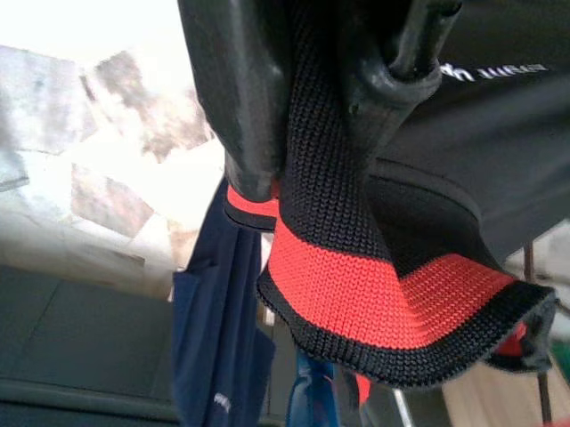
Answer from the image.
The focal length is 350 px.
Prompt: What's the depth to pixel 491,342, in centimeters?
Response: 6.5

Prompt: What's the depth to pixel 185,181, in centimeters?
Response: 112.2

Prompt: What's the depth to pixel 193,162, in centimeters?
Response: 106.8

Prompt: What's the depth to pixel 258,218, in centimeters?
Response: 10.9

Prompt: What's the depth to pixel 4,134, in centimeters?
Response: 100.2

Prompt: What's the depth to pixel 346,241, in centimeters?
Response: 5.9

